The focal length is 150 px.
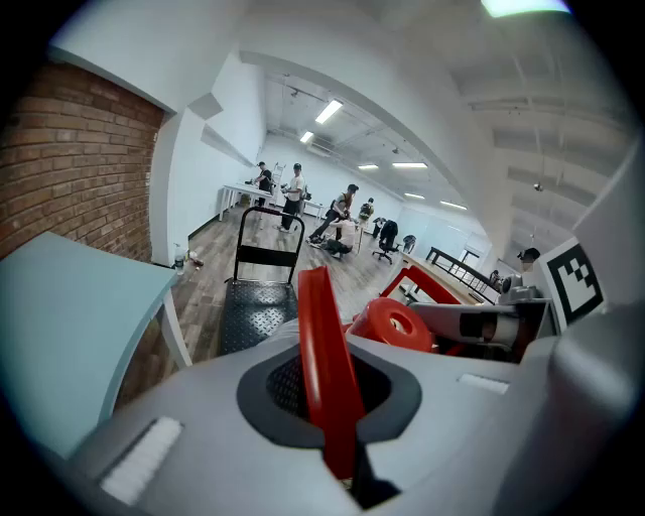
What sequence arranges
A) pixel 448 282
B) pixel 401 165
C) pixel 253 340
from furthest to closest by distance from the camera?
pixel 401 165, pixel 448 282, pixel 253 340

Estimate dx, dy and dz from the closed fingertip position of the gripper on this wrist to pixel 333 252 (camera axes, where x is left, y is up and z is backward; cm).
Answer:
(-22.1, 17.0, -296.2)

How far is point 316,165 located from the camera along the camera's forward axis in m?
5.655

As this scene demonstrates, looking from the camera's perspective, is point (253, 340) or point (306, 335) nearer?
point (306, 335)

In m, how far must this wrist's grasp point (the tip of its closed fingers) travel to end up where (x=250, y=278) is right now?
1.652

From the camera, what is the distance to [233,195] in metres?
3.626

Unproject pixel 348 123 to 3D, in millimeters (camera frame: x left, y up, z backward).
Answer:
(-753, 3856, -3472)

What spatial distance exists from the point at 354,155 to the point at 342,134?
148.8 centimetres

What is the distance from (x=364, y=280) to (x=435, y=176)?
539.8 cm

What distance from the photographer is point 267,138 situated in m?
4.876

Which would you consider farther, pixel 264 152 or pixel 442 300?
pixel 264 152

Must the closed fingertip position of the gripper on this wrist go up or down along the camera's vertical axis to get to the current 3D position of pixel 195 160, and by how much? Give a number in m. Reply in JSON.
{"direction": "up", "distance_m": 1.198}

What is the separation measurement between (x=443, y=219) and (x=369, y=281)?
214.39 inches

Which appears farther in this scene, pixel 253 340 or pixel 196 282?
pixel 196 282

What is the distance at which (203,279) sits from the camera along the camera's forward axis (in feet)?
4.098

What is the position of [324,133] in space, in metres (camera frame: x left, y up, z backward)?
(-0.078, 4.431, -4.509)

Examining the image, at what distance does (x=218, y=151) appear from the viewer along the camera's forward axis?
5.946 feet

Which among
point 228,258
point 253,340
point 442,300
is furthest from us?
point 228,258

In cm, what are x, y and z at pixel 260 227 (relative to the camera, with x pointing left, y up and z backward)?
(136.5, 69.1, -322.0)

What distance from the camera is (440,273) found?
1750mm

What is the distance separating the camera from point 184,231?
125.2 cm

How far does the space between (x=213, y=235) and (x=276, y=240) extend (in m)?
1.133

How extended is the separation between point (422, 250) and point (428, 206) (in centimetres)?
196.8

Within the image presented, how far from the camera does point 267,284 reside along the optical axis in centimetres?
131.6

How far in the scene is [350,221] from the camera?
122.16 inches

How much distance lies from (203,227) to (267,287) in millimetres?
1912

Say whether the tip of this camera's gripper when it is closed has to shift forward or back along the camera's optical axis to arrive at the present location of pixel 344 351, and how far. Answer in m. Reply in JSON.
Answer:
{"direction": "back", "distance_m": 0.046}
